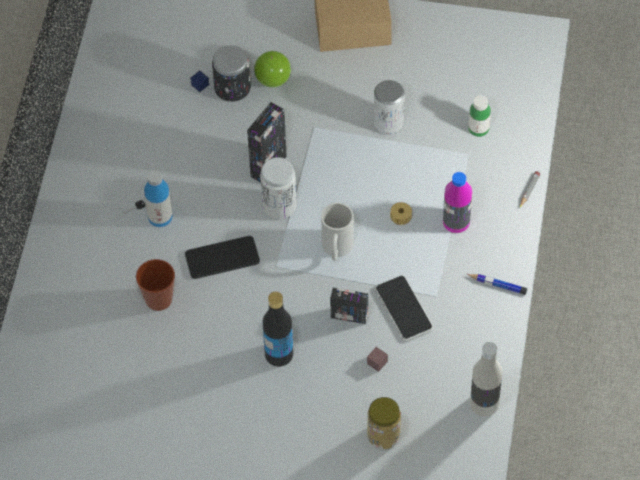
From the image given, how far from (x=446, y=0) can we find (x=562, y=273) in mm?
875

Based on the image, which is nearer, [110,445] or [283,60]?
[110,445]

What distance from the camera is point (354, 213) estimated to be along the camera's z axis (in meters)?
4.981

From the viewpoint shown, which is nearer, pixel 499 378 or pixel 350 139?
pixel 499 378

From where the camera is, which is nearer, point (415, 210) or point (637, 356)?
point (415, 210)

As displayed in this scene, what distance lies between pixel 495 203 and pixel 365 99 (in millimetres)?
393

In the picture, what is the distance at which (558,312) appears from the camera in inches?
218.50

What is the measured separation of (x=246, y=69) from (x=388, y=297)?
2.035 ft

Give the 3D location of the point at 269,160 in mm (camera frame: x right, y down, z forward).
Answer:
(-107, -168, 4888)

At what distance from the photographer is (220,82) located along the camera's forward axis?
5086 mm

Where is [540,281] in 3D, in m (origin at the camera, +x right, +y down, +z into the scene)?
(0.534, 0.100, 5.596)

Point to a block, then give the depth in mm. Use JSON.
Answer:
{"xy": [199, 81], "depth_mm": 5138}

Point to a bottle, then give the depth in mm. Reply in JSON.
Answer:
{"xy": [277, 332], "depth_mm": 4667}

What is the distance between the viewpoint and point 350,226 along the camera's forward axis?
4.846 meters

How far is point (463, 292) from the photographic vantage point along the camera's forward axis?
4.874m

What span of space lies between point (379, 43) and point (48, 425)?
117.7 centimetres

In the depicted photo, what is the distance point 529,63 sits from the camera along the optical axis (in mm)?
5186

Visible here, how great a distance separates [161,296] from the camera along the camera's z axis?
479.7 cm

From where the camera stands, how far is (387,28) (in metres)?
5.165
